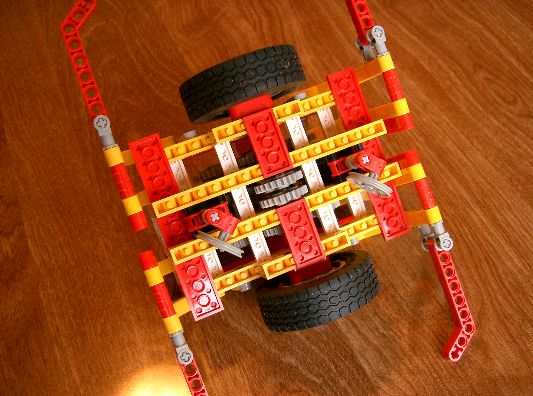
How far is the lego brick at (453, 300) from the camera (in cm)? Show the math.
Opposite edges: (433, 239), (450, 360)
Actual size ~ 6.6 cm
Size in the image = sqrt((450 - 433)**2 + (360 - 239)**2) = 122 px
Focal length ~ 600 px
Depth = focal length * actual size / size in the image = 600 * 6.6 / 122 = 32.5 cm
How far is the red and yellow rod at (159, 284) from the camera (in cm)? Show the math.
Opposite edges: (144, 252), (170, 316)
Actual size ~ 3.3 cm
Size in the image = sqrt((170 - 144)**2 + (316 - 252)**2) = 69 px
Depth = focal length * actual size / size in the image = 600 * 3.3 / 69 = 28.7 cm
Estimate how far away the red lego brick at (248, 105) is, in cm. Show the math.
Opposite edges: (229, 114), (272, 99)
Actual size ~ 2.3 cm
Size in the image = sqrt((272 - 229)**2 + (114 - 99)**2) = 46 px
Depth = focal length * actual size / size in the image = 600 * 2.3 / 46 = 30.0 cm
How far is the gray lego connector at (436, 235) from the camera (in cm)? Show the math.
Opposite edges: (421, 246), (451, 239)
Actual size ~ 1.7 cm
Size in the image = sqrt((451 - 421)**2 + (246 - 239)**2) = 31 px
Depth = focal length * actual size / size in the image = 600 * 1.7 / 31 = 32.9 cm
